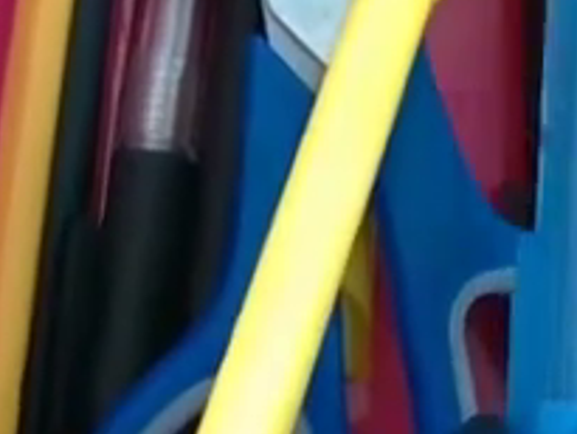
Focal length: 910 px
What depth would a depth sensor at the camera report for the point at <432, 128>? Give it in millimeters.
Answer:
127
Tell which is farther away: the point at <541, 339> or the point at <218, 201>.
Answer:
point at <218, 201>
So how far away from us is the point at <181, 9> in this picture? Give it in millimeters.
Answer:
138
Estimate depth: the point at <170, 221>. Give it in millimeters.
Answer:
131
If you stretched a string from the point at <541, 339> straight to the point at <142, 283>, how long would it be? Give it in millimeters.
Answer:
56
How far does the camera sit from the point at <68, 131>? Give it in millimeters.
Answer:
130
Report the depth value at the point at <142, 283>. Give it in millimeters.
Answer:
128
